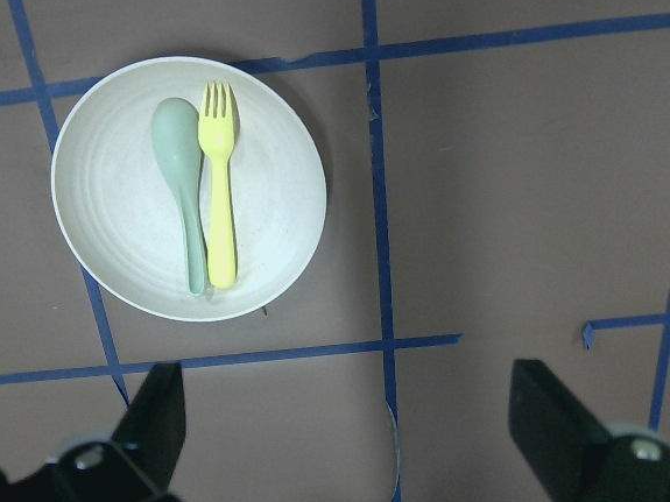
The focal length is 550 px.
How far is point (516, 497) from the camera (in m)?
0.53
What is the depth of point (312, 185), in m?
0.41
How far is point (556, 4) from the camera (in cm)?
37.3
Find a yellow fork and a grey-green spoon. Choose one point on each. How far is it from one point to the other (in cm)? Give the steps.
Yellow fork: pixel (218, 107), depth ~ 38.5 cm
Grey-green spoon: pixel (176, 117), depth ~ 39.5 cm
Offset across the image ~ 3.2 cm
Depth offset = 39.5 - 38.5 = 1.0 cm
Straight-line distance = sqrt(offset across the image**2 + depth offset**2) = sqrt(3.2**2 + 1.0**2) = 3.4 cm
